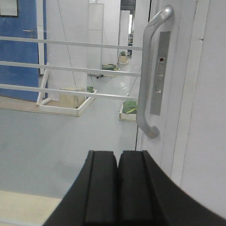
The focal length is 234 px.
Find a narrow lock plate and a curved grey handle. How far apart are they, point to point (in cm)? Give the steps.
Narrow lock plate: pixel (159, 70), depth ≈ 57.0 cm
Curved grey handle: pixel (149, 80), depth ≈ 54.5 cm
Gap in the image plane ≈ 4.0 cm
Depth gap = 57.0 - 54.5 = 2.5 cm
Straight-line distance = √(gap in the image plane² + depth gap²) = √(4.0² + 2.5²) = 4.7 cm
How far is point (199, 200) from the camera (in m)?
0.656
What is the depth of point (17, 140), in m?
0.727
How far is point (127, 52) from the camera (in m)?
0.587
